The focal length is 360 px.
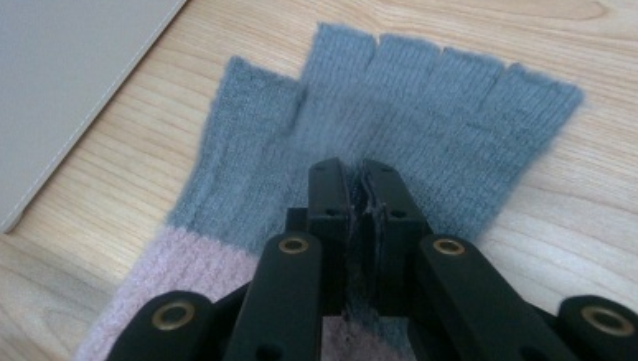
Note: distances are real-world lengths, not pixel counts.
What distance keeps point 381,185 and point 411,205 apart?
0.011m

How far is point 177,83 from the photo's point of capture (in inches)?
6.75

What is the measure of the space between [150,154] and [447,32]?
14.9cm

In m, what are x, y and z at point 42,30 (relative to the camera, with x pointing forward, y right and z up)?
(0.129, -0.102, 0.055)

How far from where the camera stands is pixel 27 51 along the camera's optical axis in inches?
5.01

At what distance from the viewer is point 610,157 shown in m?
0.140

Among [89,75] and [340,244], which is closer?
[340,244]

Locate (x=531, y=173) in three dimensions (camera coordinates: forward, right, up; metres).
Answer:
(0.133, 0.079, 0.002)

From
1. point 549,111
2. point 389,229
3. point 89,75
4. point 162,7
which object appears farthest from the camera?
point 162,7

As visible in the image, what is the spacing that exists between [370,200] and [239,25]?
13.6 cm

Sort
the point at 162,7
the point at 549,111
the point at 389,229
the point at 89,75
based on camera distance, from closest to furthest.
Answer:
the point at 389,229, the point at 549,111, the point at 89,75, the point at 162,7

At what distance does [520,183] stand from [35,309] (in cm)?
18.9

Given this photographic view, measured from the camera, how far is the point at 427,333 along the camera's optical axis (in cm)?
6.7

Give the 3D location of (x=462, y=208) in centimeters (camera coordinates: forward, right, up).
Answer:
(11.9, 4.7, -0.9)

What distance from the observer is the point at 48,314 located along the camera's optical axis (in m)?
0.136

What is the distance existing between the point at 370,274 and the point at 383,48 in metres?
0.103

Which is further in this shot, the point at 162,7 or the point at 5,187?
the point at 162,7

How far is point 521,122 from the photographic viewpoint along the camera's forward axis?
0.424 ft

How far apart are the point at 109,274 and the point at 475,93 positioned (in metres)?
0.159

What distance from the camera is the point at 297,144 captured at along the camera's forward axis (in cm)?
13.6

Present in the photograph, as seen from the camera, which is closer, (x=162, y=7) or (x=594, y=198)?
(x=594, y=198)

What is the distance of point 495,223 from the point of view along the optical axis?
12.6 cm

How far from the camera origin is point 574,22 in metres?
0.165
